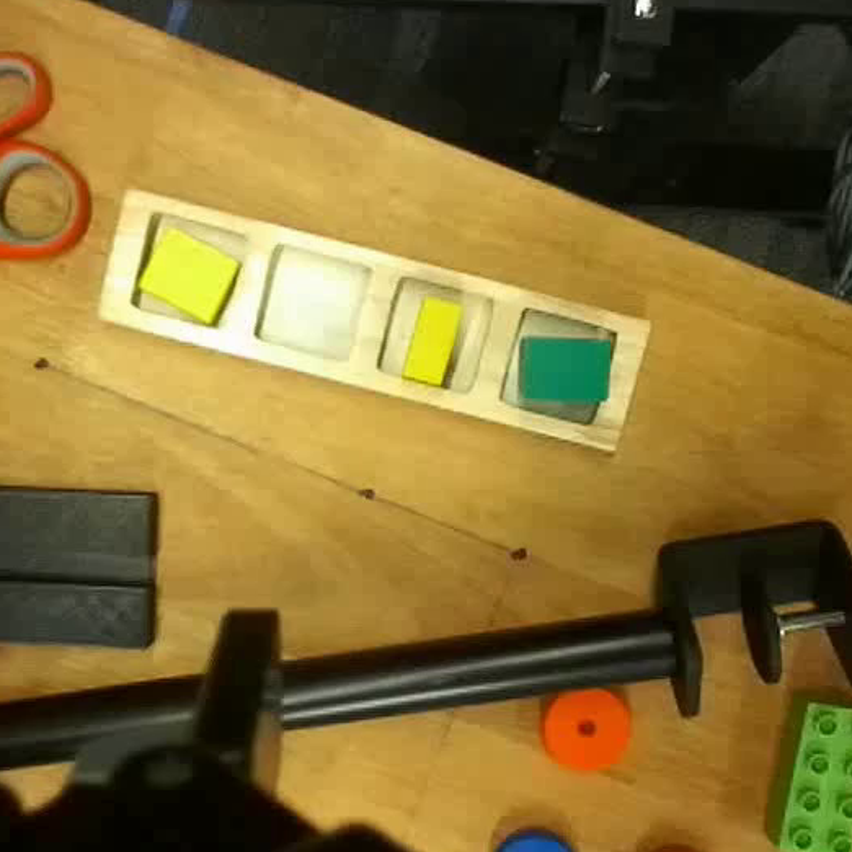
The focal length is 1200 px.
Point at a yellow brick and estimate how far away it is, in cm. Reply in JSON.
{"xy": [190, 271], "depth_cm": 47.6}
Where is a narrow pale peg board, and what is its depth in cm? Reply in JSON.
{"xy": [350, 364], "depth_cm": 48.4}
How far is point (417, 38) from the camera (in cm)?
124.4
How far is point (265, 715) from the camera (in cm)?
13.4
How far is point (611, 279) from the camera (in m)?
0.486
